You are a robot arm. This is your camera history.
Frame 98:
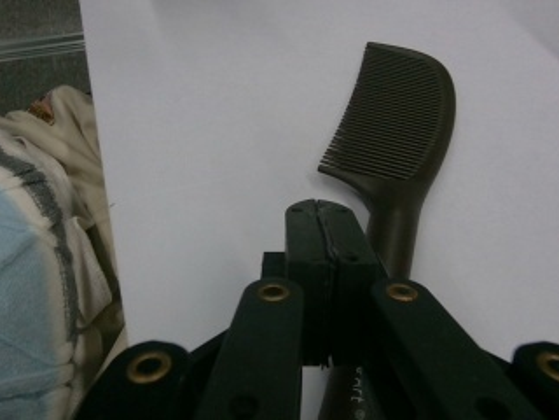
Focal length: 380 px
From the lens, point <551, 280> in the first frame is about 14.9 centimeters away.
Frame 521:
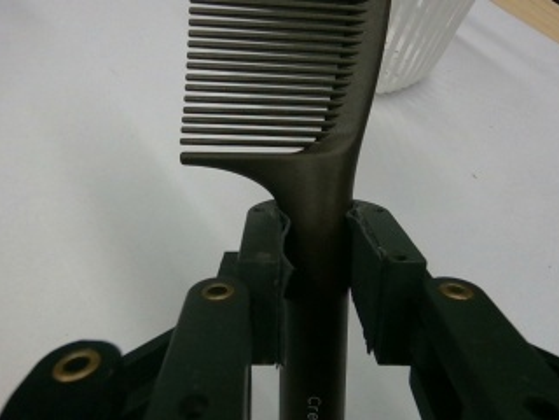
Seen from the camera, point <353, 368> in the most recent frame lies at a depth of 17.3 centimeters.
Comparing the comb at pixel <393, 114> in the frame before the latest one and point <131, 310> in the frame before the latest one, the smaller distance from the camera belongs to point <131, 310> in the frame before the latest one.
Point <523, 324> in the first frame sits 13.9 centimeters from the camera.
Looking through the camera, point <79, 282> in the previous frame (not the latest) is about 20.3 centimeters away.
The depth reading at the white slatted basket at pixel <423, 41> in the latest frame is 22.1 centimeters.
